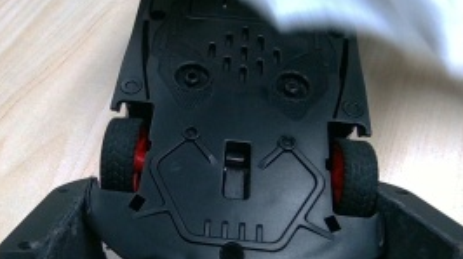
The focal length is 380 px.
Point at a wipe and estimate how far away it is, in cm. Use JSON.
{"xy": [416, 7], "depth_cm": 10.1}
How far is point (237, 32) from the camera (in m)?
0.095
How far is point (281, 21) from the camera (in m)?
0.093
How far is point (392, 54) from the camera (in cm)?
14.4
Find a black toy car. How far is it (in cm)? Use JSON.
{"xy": [232, 200], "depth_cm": 7.7}
